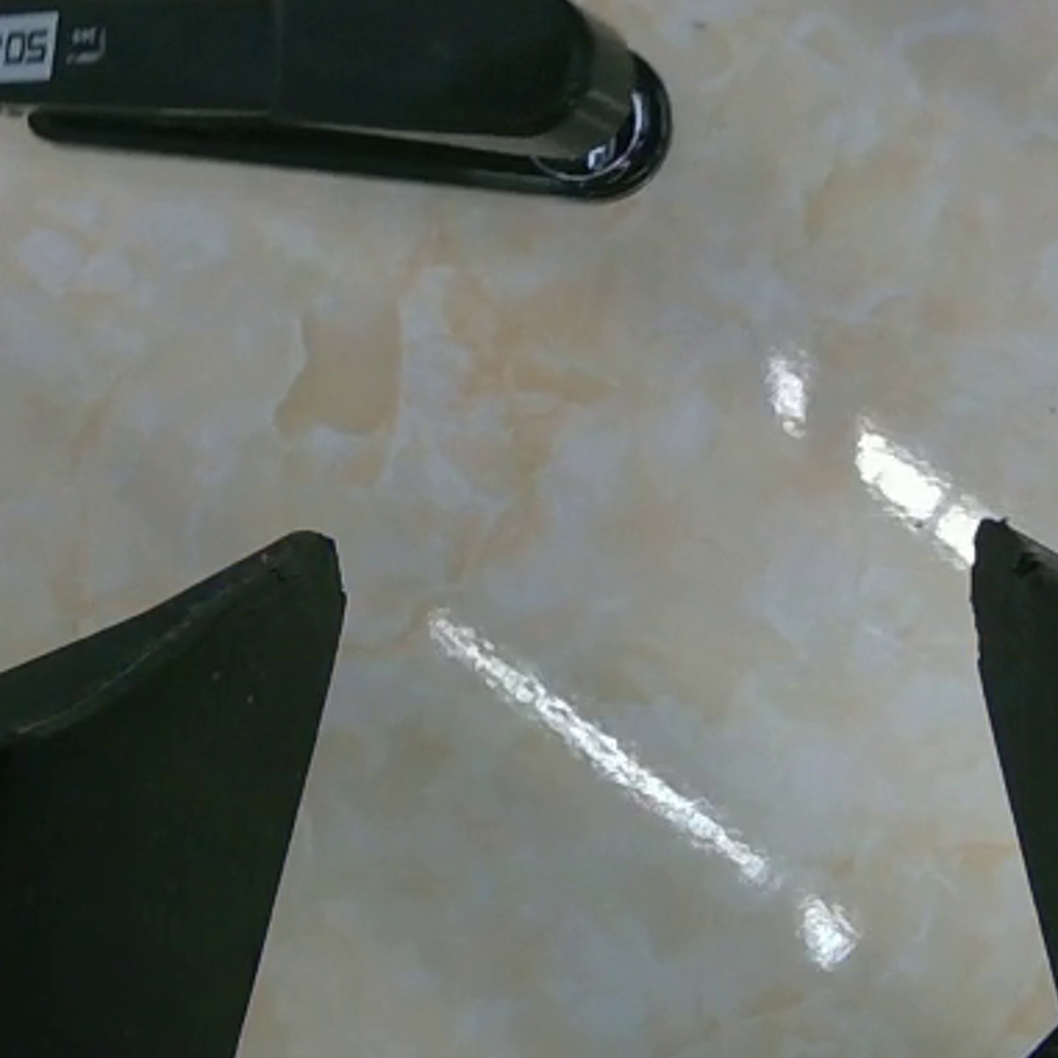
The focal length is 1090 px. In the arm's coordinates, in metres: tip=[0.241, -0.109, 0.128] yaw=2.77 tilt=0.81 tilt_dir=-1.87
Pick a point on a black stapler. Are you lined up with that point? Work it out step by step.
Black stapler: at (490, 84)
Where the gripper would land if lowered vertically: (688, 469)
Offset right in the image ≈ -0.030 m
Offset up in the image ≈ 0.075 m
Image right, in the arm's axes = (cos(yaw), sin(yaw)) = (cos(2.77), sin(2.77)) = (-0.932, 0.363)
Image up, in the arm's axes = (-sin(yaw), cos(yaw)) = (-0.363, -0.932)
Move = offset right × image right + offset up × image up = -0.030 × (-0.932, 0.363) + 0.075 × (-0.363, -0.932) = (0.001, -0.081) m
Goal = tip + move = (0.241, -0.109) + (0.001, -0.081) = (0.242, -0.190) m
Length of the move = √(0.001² + (-0.081)²) = 0.081 m
Lined up (within 0.02 m)? 0.081 ≥ 0.02, so no
